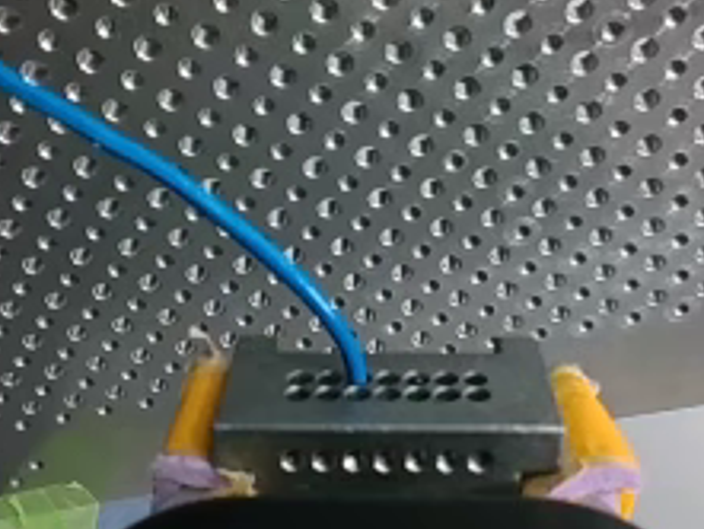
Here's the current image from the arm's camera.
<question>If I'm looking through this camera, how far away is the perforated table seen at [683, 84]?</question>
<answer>About 32.9cm.</answer>
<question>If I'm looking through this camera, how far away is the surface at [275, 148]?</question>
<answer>About 35.0cm.</answer>
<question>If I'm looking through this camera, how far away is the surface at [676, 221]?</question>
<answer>About 37.0cm.</answer>
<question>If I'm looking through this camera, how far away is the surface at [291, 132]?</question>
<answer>About 34.1cm.</answer>
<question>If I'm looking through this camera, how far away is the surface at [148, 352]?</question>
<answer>About 41.8cm.</answer>
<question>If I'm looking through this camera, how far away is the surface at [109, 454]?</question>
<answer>About 46.8cm.</answer>
